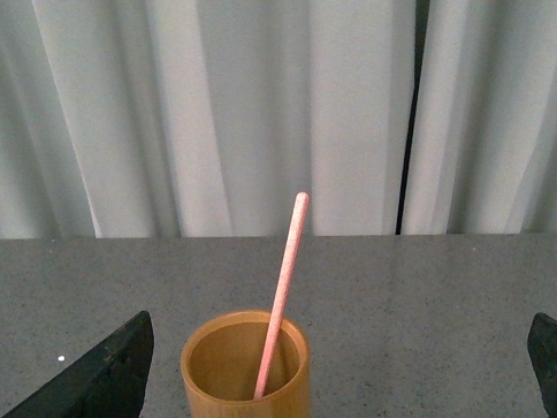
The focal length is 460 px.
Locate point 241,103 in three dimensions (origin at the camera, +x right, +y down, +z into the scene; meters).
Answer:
(-0.046, -0.131, 0.574)

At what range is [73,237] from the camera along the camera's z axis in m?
0.691

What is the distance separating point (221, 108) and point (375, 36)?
0.659 feet

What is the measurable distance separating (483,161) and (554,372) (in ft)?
1.976

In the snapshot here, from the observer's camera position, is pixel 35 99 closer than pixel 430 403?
No

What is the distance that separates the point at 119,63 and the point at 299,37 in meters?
0.223

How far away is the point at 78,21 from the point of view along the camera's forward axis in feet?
1.723

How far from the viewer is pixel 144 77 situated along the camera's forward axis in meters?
0.604

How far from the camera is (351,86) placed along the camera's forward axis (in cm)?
55.5

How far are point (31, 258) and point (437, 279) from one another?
1.802 feet

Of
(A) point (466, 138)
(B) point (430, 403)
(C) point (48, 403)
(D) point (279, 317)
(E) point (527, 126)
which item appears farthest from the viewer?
(A) point (466, 138)

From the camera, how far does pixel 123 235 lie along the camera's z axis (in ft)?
2.254

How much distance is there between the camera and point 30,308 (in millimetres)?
548

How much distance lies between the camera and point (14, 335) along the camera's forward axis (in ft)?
1.665

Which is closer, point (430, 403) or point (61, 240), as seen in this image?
point (430, 403)

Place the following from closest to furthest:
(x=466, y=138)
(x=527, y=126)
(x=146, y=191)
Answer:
1. (x=527, y=126)
2. (x=466, y=138)
3. (x=146, y=191)

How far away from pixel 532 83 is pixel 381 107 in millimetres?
184

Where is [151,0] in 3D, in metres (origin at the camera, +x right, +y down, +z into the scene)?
(-0.144, -0.237, 0.530)

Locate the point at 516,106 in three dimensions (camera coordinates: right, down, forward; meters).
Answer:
(0.301, -0.130, 0.571)

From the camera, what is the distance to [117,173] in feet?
2.069

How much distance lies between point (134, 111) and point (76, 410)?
0.586m

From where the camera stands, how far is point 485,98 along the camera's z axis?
601 millimetres

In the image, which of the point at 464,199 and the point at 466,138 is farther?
the point at 464,199
